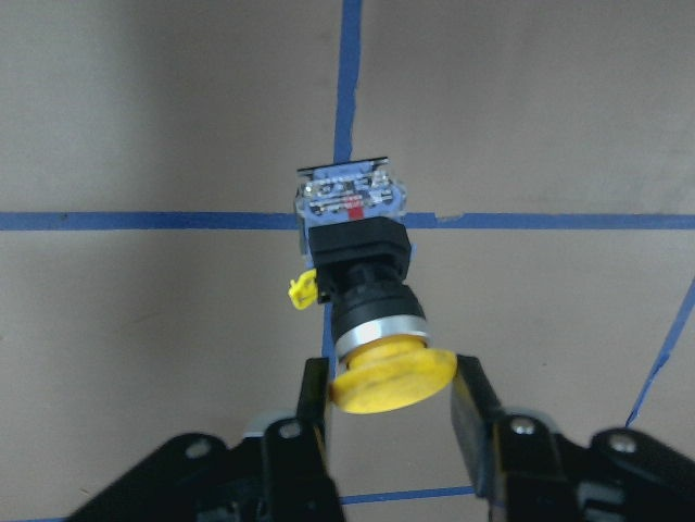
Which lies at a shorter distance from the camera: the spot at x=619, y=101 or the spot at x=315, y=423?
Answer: spot at x=315, y=423
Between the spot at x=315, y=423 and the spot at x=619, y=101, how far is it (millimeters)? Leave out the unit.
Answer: 242
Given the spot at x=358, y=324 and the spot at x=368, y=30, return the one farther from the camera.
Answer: spot at x=368, y=30
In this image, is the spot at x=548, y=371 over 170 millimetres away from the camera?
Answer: Yes.
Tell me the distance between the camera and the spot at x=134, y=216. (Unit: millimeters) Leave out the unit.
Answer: 259
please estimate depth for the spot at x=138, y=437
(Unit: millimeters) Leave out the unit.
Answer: 333
